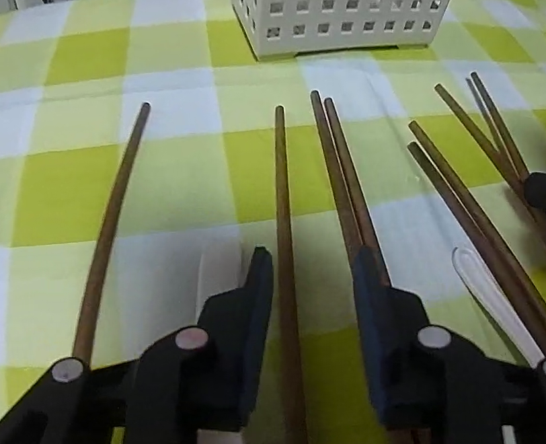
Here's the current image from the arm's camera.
- estimated depth of the spot at (126, 83): 234 mm
- proximity winner the spot at (437, 348) vs the spot at (137, 172): The spot at (437, 348)
- farther of the spot at (449, 111) and the spot at (354, 434): The spot at (449, 111)
- the spot at (508, 196)–the spot at (354, 434) distance: 156 mm
